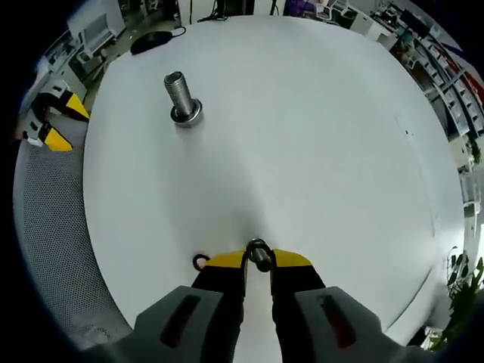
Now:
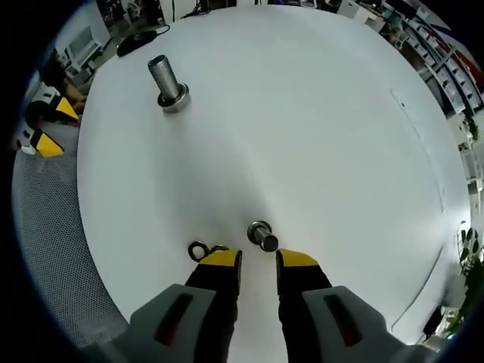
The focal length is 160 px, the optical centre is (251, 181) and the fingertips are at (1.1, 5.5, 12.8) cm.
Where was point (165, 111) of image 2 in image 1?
[177, 125]
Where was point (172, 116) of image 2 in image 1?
[184, 131]
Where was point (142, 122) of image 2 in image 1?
[153, 132]
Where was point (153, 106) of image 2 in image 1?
[165, 116]
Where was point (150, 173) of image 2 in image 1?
[159, 185]
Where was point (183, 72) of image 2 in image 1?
[196, 85]
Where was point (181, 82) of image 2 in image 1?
[194, 97]
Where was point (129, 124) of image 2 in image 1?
[139, 131]
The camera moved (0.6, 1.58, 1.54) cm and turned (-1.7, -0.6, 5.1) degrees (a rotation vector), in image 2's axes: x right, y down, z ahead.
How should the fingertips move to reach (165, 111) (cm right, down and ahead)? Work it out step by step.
In image 1: (177, 125)
Lens distortion: too large to triangulate
Depth: about 15.4 cm
Right of the camera: about -10.0 cm
Down from the camera: about -8.1 cm
From the fingertips = (right, down, depth) - fingertips = (-10.0, -8.1, 15.4) - (1.1, 5.5, 12.8) = (-11.1, -13.6, 2.6) cm
Between the fingers? no
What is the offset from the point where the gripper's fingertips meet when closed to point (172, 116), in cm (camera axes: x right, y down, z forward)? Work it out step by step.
In image 1: (184, 131)
Lens distortion: too large to triangulate
Depth: about 15.3 cm
Right of the camera: about -8.9 cm
Down from the camera: about -7.3 cm
From the fingertips = (right, down, depth) - fingertips = (-8.9, -7.3, 15.3) - (1.1, 5.5, 12.8) = (-10.0, -12.8, 2.5) cm
Between the fingers? no
